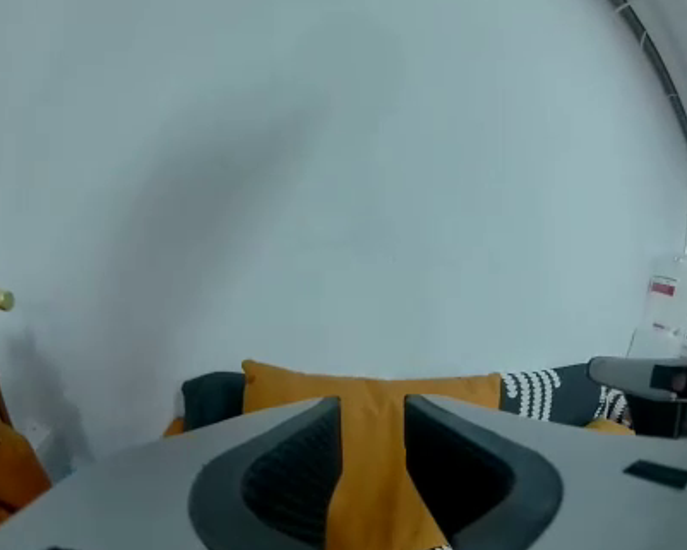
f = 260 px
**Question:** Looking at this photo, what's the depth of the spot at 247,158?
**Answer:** approx. 41.9 cm

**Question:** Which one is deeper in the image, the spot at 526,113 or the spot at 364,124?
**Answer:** the spot at 526,113

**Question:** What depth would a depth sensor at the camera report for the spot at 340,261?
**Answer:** approx. 49.1 cm

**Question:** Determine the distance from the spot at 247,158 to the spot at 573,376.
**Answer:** approx. 122.0 cm

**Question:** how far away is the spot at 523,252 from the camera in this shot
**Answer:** approx. 60.3 cm

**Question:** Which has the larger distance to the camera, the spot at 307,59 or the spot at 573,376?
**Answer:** the spot at 573,376

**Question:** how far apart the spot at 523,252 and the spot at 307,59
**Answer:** approx. 69.2 cm

